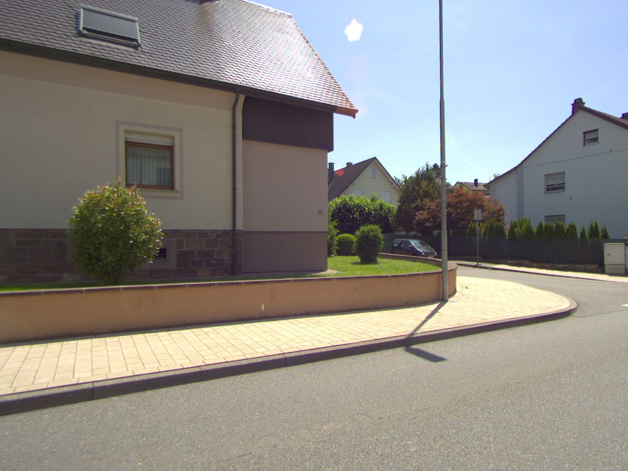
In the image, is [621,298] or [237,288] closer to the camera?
[237,288]

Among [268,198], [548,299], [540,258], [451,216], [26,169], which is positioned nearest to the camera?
[26,169]

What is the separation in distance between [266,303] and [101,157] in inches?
204

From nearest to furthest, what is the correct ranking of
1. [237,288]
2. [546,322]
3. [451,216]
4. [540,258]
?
1. [237,288]
2. [546,322]
3. [540,258]
4. [451,216]

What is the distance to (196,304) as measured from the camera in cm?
623

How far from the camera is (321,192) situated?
12.0 meters

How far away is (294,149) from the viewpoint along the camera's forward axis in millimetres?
11593

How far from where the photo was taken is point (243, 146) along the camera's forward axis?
10.8 meters

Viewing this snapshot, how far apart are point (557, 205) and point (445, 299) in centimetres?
2439

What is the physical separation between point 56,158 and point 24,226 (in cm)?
150

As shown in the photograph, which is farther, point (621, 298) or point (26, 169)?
point (621, 298)

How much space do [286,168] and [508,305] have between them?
6.75 meters

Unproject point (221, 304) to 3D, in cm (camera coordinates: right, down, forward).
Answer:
(-151, 107, 641)

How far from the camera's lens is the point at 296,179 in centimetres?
1159

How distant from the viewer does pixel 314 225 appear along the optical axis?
11845 mm

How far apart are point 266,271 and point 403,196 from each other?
23351 millimetres

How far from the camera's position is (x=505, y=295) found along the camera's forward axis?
31.7ft

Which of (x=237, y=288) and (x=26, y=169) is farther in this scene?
(x=26, y=169)

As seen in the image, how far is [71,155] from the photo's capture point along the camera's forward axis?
8.57 metres

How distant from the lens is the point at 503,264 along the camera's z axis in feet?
68.4

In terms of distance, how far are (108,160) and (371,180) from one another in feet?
134

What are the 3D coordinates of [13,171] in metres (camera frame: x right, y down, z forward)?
(-6.07, -1.24, 8.14)

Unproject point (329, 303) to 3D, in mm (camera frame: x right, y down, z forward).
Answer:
(297, 1241, 7481)
